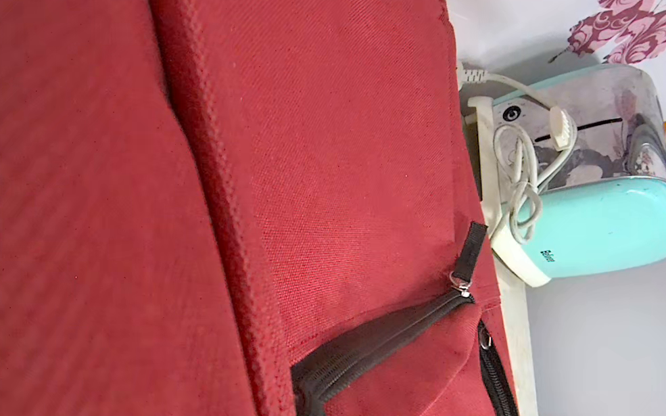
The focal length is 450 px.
- So how far away from us is the surface at column 510, row 22 in this picture? In cm, please.
- About 61.3 cm
- Tell me the distance from the viewpoint to the surface at column 637, row 210. In cm, please.
- About 55.3 cm
- Looking at this photo, what's the depth of the surface at column 200, row 32? In cm, please.
- About 7.1 cm
- need distance the surface at column 200, row 32 to the surface at column 464, row 282
In cm, please.
- About 18.7 cm
- Guess how far the surface at column 478, row 148 is from the lens. In cm, please.
- About 61.3 cm
- how far apart the surface at column 508, row 235 and the surface at column 510, row 22
In cm, please.
- About 23.4 cm
- Is it the case that the surface at column 464, row 282 lies farther from the camera than the surface at column 365, row 59? True or false?
- True
